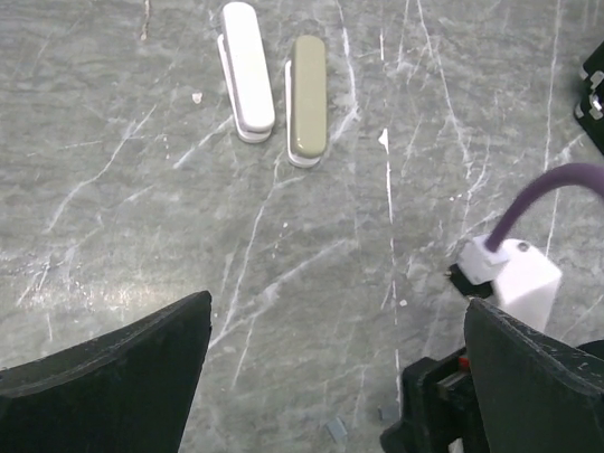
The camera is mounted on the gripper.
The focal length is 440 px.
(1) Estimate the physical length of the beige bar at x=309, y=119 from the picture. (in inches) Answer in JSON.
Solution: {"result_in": 4.2}
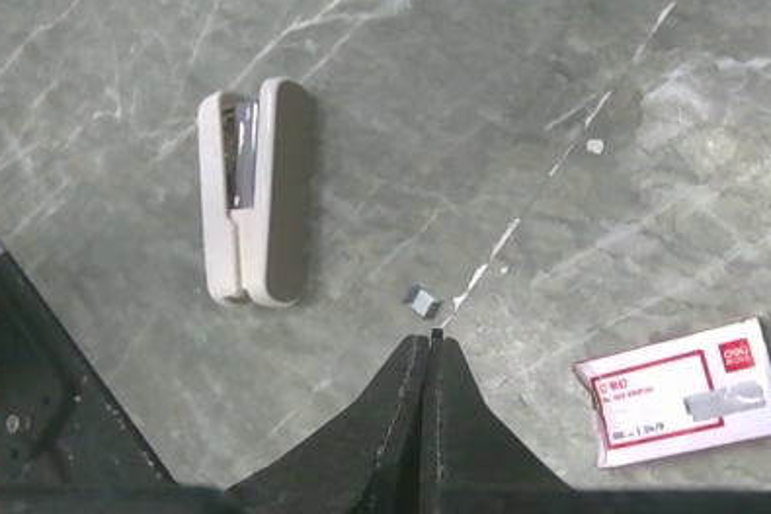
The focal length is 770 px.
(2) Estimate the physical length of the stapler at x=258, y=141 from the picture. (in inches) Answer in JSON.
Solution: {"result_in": 3.7}
